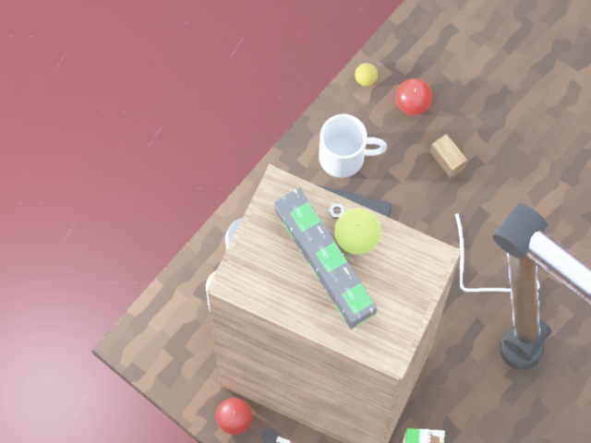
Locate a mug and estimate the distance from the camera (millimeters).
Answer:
(345, 146), 3603 millimeters

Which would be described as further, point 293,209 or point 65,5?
point 65,5

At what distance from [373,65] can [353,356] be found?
0.884m

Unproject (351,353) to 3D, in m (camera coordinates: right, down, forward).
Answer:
(0.077, 0.182, 2.868)

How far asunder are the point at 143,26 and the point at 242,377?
1.469m

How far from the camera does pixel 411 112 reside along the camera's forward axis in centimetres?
358.8

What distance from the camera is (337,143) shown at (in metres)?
3.604

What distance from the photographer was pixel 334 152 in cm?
359.9

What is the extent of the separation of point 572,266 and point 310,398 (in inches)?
20.15

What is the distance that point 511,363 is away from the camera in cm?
347.0

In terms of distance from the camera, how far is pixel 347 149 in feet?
11.814

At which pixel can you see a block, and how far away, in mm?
[448, 155], 3558 mm

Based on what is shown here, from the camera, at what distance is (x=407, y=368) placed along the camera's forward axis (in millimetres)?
2885

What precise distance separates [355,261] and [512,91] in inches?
33.11

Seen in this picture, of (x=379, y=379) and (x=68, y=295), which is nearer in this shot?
(x=379, y=379)

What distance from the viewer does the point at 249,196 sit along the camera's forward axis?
11.744 feet

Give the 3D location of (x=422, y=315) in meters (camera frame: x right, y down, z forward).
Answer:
(0.177, 0.131, 2.884)

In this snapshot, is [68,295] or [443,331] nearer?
[443,331]

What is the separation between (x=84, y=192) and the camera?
4.496m
